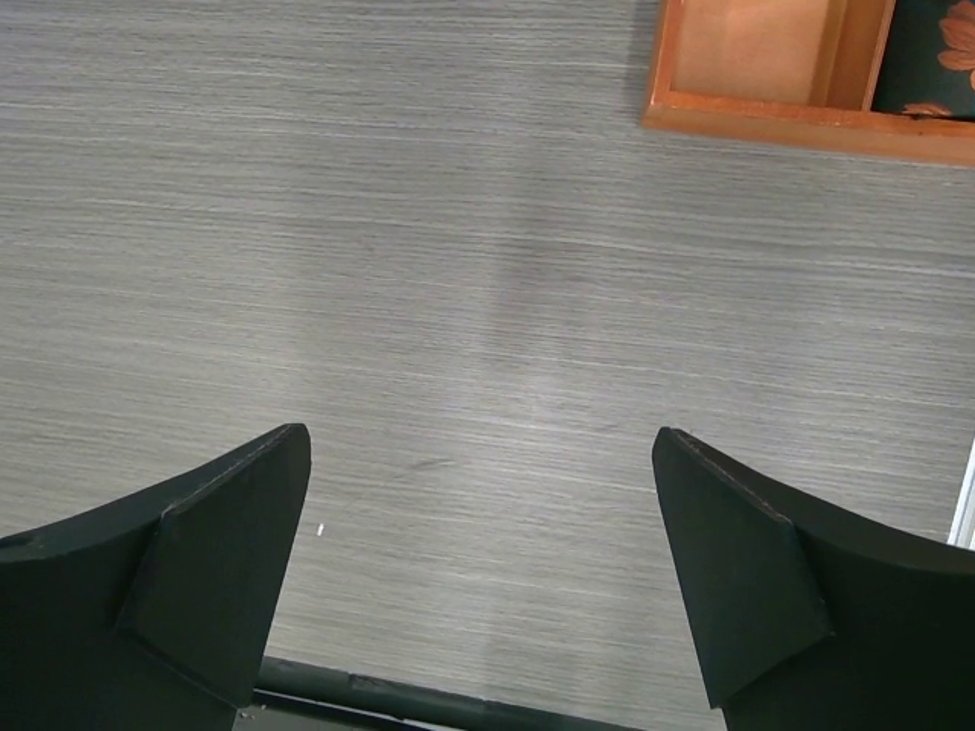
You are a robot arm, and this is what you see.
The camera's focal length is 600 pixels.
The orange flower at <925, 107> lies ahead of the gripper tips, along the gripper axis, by 5.8 in.
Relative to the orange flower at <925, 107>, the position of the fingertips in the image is lower.
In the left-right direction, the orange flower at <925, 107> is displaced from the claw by 6.9 in right.
